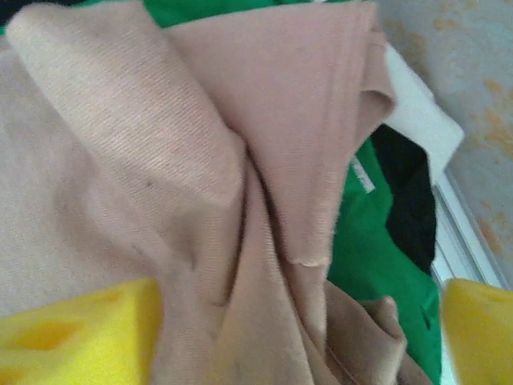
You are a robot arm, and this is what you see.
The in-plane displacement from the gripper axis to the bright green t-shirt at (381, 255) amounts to 1.3 inches to the right and 1.1 inches down.
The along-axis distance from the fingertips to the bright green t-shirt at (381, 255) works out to 1.9 inches.
